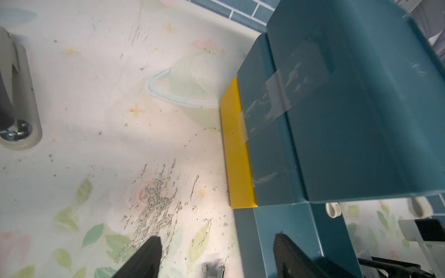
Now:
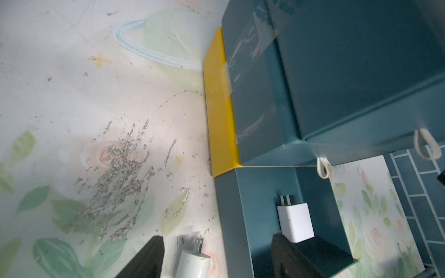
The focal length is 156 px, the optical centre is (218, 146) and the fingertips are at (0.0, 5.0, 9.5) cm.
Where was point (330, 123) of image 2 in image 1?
[333, 198]
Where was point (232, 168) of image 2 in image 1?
[249, 207]
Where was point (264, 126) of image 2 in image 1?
[276, 181]
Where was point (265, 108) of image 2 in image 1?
[277, 167]
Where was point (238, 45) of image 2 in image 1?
[253, 102]
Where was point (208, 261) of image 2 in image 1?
out of view
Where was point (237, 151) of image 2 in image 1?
[254, 193]
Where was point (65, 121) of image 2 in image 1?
[112, 168]
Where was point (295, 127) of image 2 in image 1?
[304, 191]
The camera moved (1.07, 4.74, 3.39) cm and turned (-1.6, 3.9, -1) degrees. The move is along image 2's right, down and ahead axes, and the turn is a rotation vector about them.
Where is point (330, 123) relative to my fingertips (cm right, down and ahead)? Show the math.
Same point in image 1: (333, 198)
Lens distortion: small, but non-square pixels can throw off triangulation
Estimated depth ≈ 9.0 cm
Right of the camera = (x − centre x) × depth / focal length = (330 − 218) × 9.0 / 156 = 6.5 cm
Down from the camera = (y − centre y) × depth / focal length = (123 − 146) × 9.0 / 156 = -1.3 cm
From the fingertips = (right, down, depth) − fingertips = (6.5, -1.3, 9.0) − (0.0, 5.0, 9.5) = (6.5, -6.3, -0.5) cm
Between the fingers? no
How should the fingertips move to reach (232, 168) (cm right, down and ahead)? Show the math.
Same point in image 1: (249, 207)
Lens distortion: small, but non-square pixels can throw off triangulation
Estimated depth ≈ 18.2 cm
Right of the camera ≈ 1.6 cm
Down from the camera ≈ 2.4 cm
From the fingertips = (right, down, depth) − fingertips = (1.6, 2.4, 18.2) − (0.0, 5.0, 9.5) = (1.6, -2.6, 8.7) cm
Between the fingers? no
